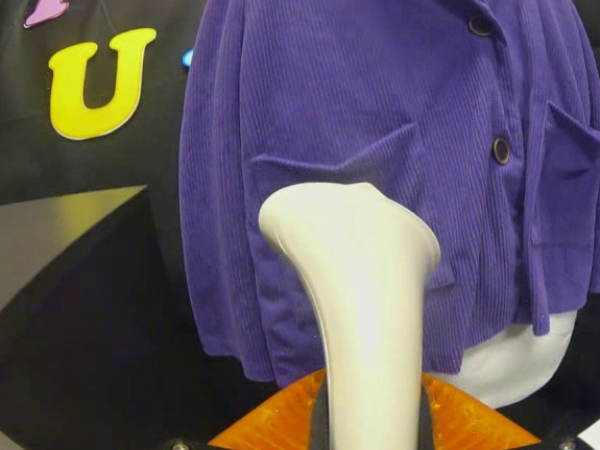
Estimate the distance from the camera to the spot at pixel (518, 219). Answer in cm. Number only.
25.1
What's the distance from my viewpoint to the purple corduroy jacket at (384, 129)? Answer in cm. Number only.
24.4
Please tell me the depth of the cream garment steamer at (363, 297) as seen from the camera. Answer in cm. Number only.
12.5
How far away does the white shirt at (514, 359) sit from the point where this was shot? Answer in cm. Number only.
30.4
